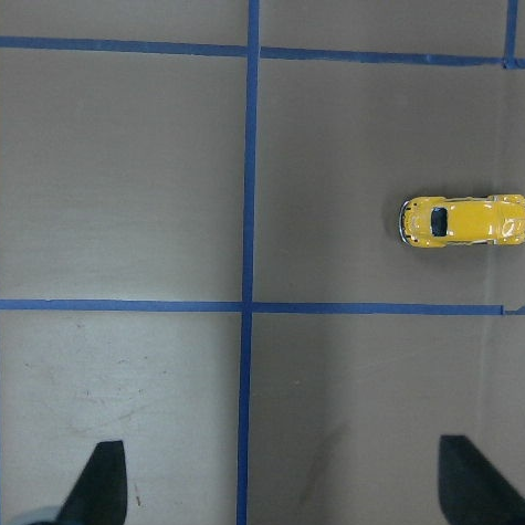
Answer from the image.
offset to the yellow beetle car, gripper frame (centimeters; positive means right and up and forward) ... [19.1, 6.4, 31.2]
